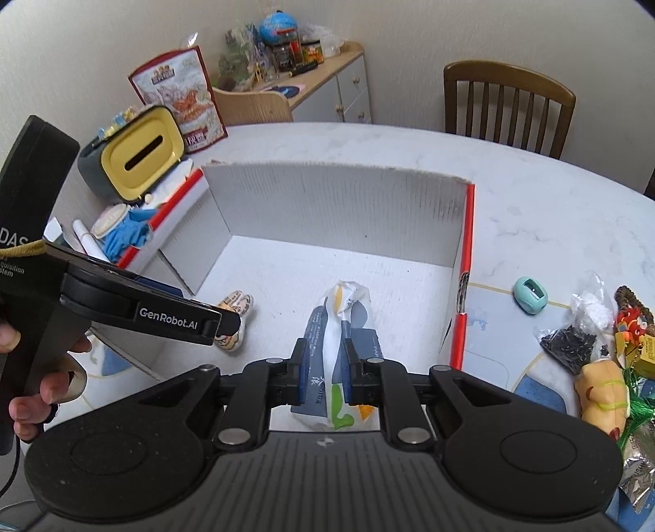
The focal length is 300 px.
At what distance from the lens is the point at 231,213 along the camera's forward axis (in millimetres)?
351

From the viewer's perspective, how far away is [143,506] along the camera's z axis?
0.032 m

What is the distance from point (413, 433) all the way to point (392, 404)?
0.042ft

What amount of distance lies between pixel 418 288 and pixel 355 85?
0.881 meters

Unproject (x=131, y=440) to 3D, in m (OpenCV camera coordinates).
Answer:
(-0.040, 0.035, 0.047)

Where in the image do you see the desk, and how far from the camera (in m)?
(552, 213), 0.320 m

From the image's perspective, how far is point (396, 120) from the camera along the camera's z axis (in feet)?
3.569

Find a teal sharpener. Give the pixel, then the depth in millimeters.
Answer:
(530,300), 241 millimeters

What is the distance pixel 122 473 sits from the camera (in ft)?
0.122

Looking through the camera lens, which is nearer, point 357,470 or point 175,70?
point 357,470

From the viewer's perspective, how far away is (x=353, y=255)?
329 millimetres

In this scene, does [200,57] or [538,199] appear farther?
[200,57]

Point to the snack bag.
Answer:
[342, 332]

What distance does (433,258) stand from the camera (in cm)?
29.6

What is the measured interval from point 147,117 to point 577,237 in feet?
2.306

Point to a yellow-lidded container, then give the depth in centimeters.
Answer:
[135, 157], 44.8 centimeters

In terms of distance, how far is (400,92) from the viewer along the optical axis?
0.985 metres

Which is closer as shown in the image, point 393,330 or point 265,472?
point 265,472

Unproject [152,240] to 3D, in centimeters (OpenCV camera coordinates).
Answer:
(-16.4, -3.2, 26.0)

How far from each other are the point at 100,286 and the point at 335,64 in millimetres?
933

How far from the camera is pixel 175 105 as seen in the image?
0.495m
